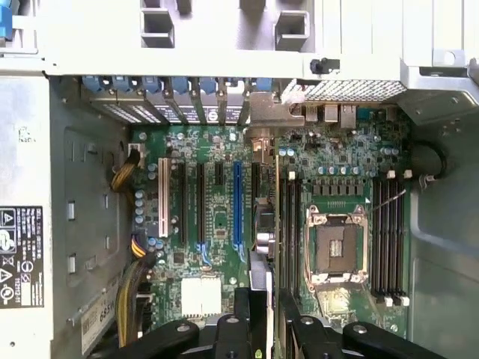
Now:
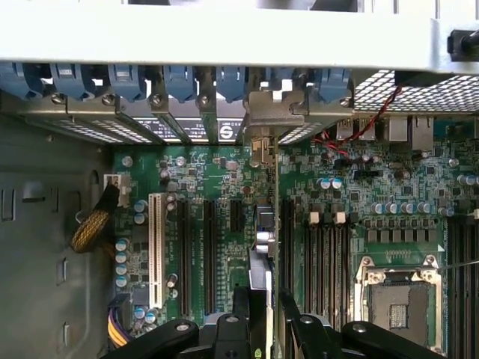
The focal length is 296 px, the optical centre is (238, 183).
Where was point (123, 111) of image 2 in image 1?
[148, 99]
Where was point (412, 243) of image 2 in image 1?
[346, 196]
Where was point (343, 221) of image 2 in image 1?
[293, 177]
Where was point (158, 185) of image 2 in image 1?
[164, 153]
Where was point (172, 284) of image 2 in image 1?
[174, 221]
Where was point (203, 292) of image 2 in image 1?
[196, 229]
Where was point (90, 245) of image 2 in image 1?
[123, 185]
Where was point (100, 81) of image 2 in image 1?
[135, 82]
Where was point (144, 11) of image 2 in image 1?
[163, 52]
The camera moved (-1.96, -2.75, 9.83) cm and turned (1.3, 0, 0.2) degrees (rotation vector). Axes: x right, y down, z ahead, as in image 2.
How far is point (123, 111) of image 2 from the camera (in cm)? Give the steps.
Match in image 1: (148, 99)
Lens distortion: small
With the camera's turn undone = (148, 99) rotated by (-1.3, 0, -0.2) degrees = (148, 107)
Parallax in x = 148 - 123 = 25 px
Pixels from centre = 148 - 238 = -90 px
Depth = (focal length * move right - pixels from centre * move ahead) / parallax = (296 * (-1.96) - (-90) * 9.83) / 25 = (-580.16 - (-884.7)) / 25 = 304.54 / 25 = 12.2 cm
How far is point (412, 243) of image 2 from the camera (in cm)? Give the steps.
Match in image 1: (346, 196)
Lens distortion: small
With the camera's turn undone = (346, 196) rotated by (-1.3, 0, -0.2) degrees = (346, 202)
Parallax in x = 346 - 412 = -66 px
Pixels from centre = 346 - 238 = 108 px
Depth = (focal length * move right - pixels from centre * move ahead) / parallax = (296 * (-1.96) - 108 * 9.83) / (-66) = (-580.16 - 1061.64) / (-66) = -1641.8 / (-66) = 24.9 cm
